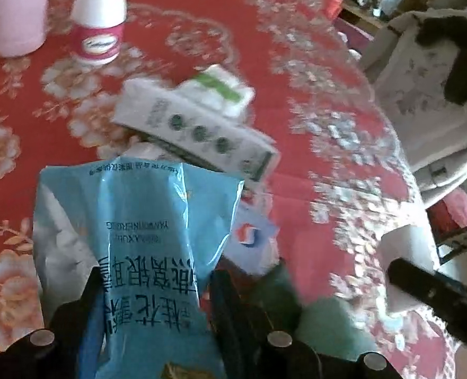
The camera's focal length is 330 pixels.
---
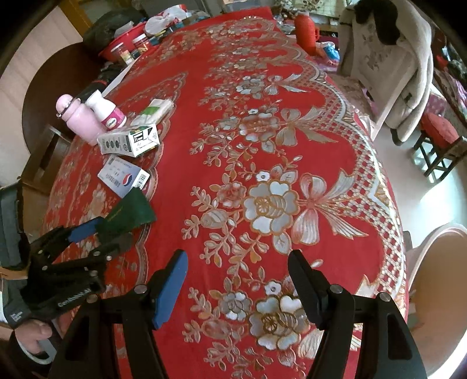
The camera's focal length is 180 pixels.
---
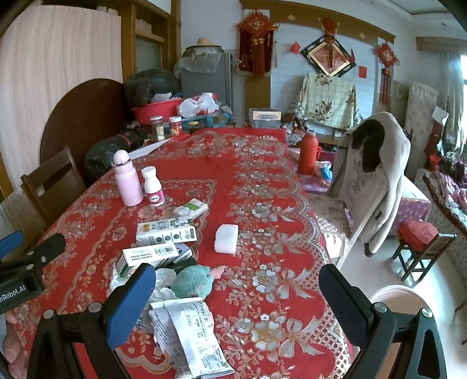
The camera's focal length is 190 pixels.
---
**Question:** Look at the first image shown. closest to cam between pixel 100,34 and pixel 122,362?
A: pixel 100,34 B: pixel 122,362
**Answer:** B

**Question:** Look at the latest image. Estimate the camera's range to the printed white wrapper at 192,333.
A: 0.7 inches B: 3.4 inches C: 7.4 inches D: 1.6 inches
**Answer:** C

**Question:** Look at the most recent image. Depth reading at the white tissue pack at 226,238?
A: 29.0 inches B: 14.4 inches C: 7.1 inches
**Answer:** B

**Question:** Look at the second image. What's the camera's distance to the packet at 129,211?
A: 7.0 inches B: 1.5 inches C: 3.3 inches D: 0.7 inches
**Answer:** A

